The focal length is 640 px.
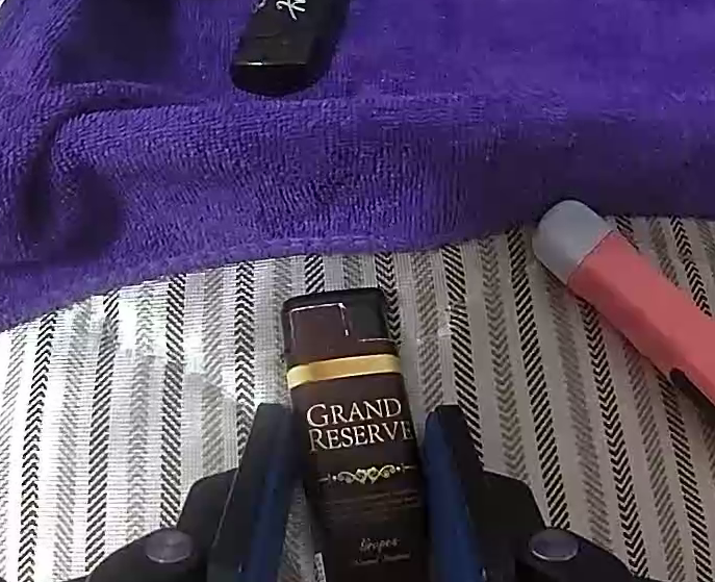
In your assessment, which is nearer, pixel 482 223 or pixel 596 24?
pixel 482 223

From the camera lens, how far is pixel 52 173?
0.377ft

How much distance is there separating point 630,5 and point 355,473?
17.7cm

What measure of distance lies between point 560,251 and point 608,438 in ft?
0.14

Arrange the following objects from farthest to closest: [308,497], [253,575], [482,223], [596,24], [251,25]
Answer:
[596,24] → [251,25] → [482,223] → [308,497] → [253,575]

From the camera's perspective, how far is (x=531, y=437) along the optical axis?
0.420 ft

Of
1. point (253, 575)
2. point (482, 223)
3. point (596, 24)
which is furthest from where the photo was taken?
point (596, 24)

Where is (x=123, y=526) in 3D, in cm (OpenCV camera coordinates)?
(-4.7, 4.8, 11.7)

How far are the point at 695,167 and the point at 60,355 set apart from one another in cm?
15.3

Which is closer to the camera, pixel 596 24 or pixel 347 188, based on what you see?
pixel 347 188

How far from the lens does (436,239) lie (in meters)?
0.14

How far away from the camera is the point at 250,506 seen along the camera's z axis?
0.297 feet

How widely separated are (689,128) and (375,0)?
104mm

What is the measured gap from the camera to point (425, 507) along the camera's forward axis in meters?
0.11

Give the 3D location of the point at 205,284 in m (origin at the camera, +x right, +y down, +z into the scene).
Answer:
(-0.035, -0.001, 0.143)

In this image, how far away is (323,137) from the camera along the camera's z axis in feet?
0.39

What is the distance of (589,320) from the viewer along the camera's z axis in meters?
0.14

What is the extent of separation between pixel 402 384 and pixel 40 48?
108 millimetres

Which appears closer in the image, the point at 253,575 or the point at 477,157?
the point at 253,575

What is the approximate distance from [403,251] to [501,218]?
0.078ft

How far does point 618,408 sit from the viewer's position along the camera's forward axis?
131 millimetres

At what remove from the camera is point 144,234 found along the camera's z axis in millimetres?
134

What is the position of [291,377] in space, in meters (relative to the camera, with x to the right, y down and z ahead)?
(-0.013, 0.017, 0.125)
